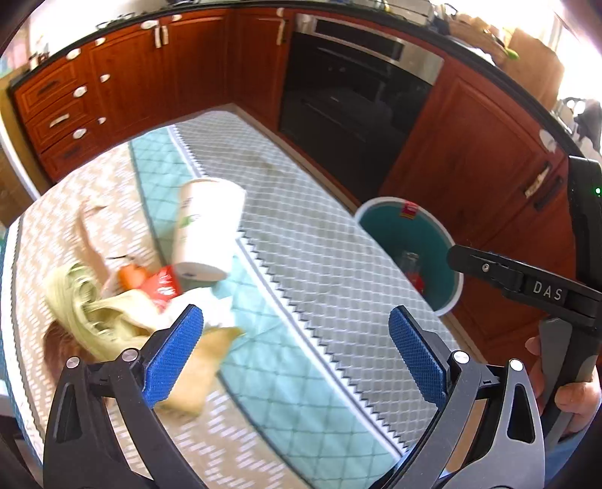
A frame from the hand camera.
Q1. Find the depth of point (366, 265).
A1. Point (366, 265) sits about 24.9 centimetres away.

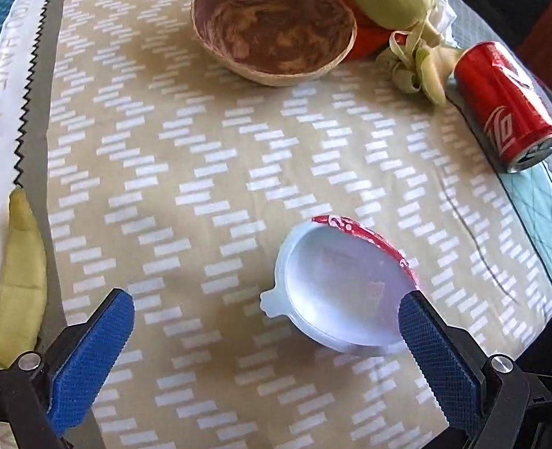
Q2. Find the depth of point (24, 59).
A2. Point (24, 59) sits about 16.6 centimetres away.

